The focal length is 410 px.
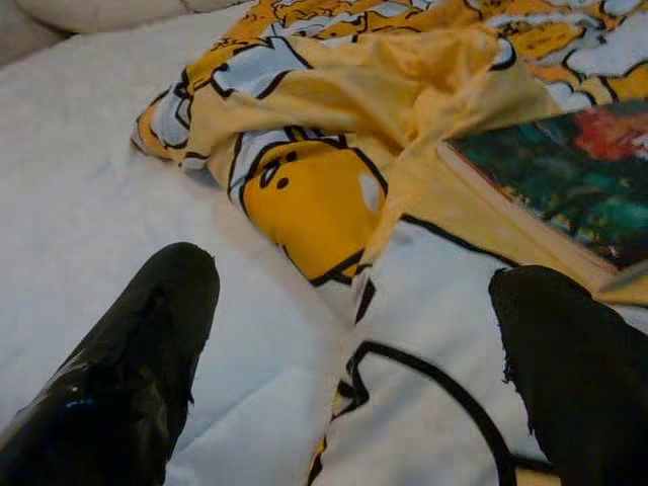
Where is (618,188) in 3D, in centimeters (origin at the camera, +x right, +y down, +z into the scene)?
(17.7, -3.1, 24.6)

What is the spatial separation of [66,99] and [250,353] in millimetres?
745

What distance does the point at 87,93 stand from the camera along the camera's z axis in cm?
76.2

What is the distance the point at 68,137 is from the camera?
0.605 m

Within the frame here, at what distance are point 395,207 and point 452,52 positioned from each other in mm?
183

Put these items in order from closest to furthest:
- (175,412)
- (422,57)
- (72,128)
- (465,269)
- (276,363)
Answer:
(175,412) < (465,269) < (276,363) < (422,57) < (72,128)

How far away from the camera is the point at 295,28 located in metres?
0.764

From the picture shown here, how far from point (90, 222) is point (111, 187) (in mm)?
59

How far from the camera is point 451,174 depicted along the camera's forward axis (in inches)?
10.20

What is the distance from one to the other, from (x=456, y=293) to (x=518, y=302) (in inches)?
4.19

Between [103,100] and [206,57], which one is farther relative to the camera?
[103,100]

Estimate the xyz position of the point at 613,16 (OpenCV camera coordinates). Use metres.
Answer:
(0.351, -0.271, 0.498)

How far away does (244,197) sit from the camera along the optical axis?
31.4 cm

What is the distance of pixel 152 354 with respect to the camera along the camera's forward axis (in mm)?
66

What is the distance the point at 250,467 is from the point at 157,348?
199 millimetres

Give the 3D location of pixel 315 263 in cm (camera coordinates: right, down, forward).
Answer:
(-0.5, 1.5, 26.0)

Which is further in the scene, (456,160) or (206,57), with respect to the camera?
(206,57)

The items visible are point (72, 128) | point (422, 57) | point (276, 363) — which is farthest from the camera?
point (72, 128)

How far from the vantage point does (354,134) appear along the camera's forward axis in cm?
33.5

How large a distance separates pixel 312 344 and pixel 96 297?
19.0 centimetres

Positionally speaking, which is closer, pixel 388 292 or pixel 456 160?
pixel 388 292

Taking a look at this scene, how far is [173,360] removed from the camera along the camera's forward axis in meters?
0.073

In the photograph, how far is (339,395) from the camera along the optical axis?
20.5cm
